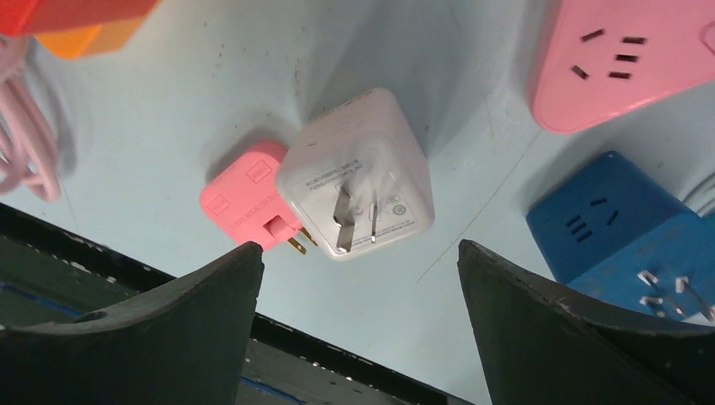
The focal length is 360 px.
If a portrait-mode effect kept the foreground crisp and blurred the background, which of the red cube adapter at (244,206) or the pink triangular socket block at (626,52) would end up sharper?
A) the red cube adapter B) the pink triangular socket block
B)
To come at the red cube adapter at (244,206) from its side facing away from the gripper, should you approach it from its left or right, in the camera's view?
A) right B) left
B)
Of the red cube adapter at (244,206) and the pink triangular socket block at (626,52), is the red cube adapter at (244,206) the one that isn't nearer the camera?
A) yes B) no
A)
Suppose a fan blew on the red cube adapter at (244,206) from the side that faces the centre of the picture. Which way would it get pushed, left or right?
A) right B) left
B)
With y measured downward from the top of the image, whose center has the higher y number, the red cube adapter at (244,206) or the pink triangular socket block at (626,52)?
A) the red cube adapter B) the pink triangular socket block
A)
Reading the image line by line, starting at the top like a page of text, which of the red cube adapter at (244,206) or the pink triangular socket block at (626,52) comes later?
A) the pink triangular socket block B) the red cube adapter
B)
